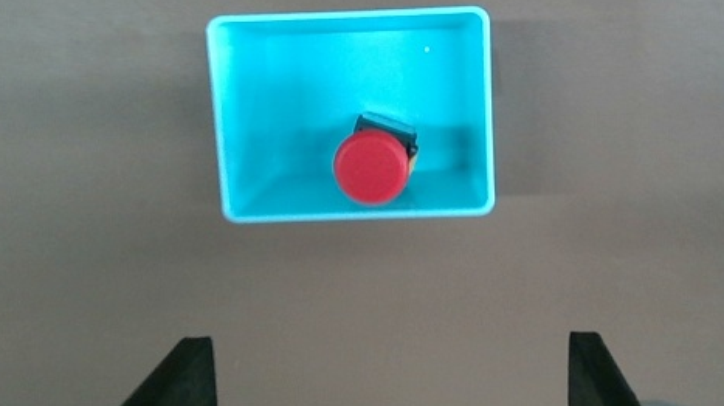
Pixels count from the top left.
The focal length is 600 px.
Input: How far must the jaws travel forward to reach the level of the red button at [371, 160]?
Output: About 138 mm.
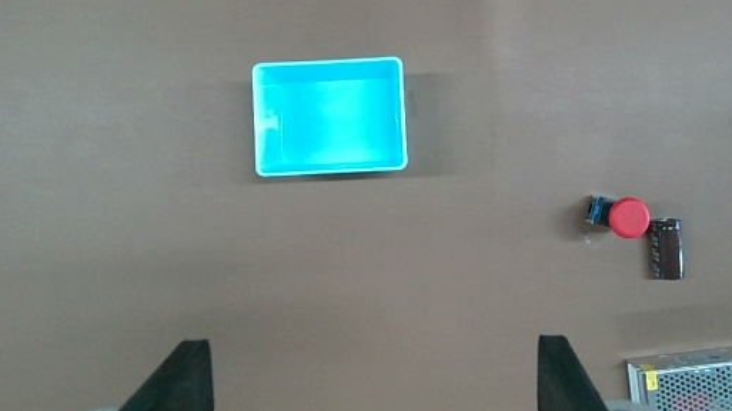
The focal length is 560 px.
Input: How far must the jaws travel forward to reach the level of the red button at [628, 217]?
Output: About 348 mm.
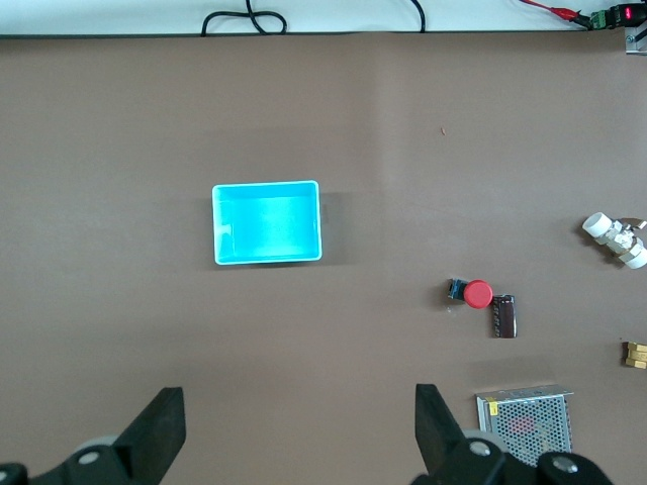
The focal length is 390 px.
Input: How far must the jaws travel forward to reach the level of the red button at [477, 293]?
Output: About 352 mm.
